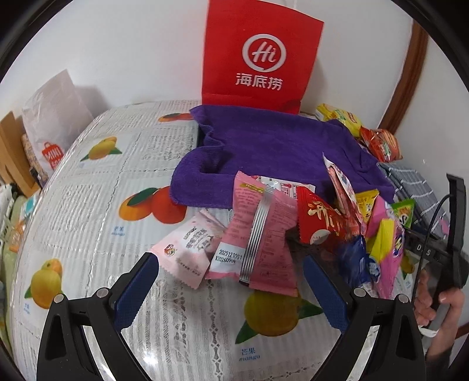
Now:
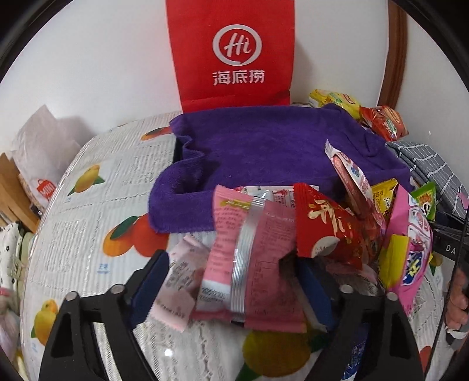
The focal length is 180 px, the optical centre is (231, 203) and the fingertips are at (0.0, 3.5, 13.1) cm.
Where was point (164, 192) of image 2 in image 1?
[191, 170]
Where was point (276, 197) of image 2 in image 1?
[282, 188]
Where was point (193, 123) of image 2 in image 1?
[211, 115]
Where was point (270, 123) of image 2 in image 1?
[281, 128]
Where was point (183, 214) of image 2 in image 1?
[204, 190]
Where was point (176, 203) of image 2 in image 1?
[200, 180]
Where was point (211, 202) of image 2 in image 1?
[233, 183]
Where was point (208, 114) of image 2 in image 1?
[226, 109]
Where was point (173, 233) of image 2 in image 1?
[190, 206]
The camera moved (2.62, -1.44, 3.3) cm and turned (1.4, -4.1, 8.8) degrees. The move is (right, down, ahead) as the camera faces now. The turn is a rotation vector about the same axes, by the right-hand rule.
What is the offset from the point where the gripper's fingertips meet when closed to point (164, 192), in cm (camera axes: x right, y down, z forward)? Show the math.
Match in image 1: (191, 170)
Lens distortion: small
Without the rotation = (191, 170) rotated by (-1.4, 4.1, -8.8) degrees = (200, 180)
Shift in x = 200 - 164 = 36 px
Pixels from centre = 200 - 231 = -31 px
Depth = (focal length × move right - pixels from centre × move ahead) / shift = (180 × 2.62 - (-31) × 3.3) / 36 = (471.6 - (-102.3)) / 36 = 573.9 / 36 = 15.9 cm
Right of the camera ≈ -6.2 cm
Down from the camera ≈ -1.0 cm
From the fingertips = (right, down, depth) - fingertips = (-6.2, -1.0, 15.9) - (0.0, 3.5, 13.1) = (-6.2, -4.5, 2.8) cm
Between the fingers? no
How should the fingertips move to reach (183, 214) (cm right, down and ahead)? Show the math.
Match in image 1: (204, 190)
Lens distortion: small
Without the rotation = (204, 190) rotated by (-1.4, 4.1, -8.8) degrees = (216, 198)
Shift in x = 216 - 183 = 33 px
Pixels from centre = 216 - 231 = -15 px
Depth = (focal length × move right - pixels from centre × move ahead) / shift = (180 × 2.62 - (-15) × 3.3) / 33 = (471.6 - (-49.5)) / 33 = 521.1 / 33 = 15.8 cm
Right of the camera = (x - centre x) × depth / focal length = (183 - 231) × 15.8 / 180 = -4.2 cm
Down from the camera = (y - centre y) × depth / focal length = (214 - 203) × 15.8 / 180 = 1.0 cm
From the fingertips = (right, down, depth) - fingertips = (-4.2, 1.0, 15.8) - (0.0, 3.5, 13.1) = (-4.2, -2.5, 2.7) cm
Between the fingers? no
